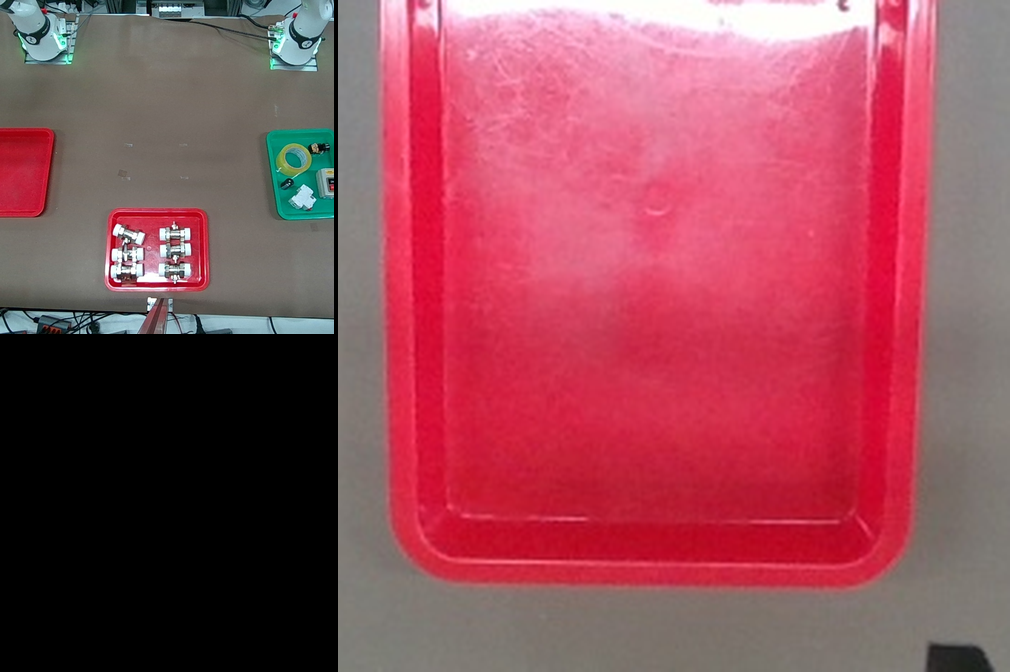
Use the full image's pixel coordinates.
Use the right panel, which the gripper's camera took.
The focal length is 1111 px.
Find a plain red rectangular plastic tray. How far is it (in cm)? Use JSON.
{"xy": [413, 261], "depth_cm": 54.4}
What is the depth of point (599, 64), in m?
0.556
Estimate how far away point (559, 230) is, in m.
0.568
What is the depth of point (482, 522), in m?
0.585
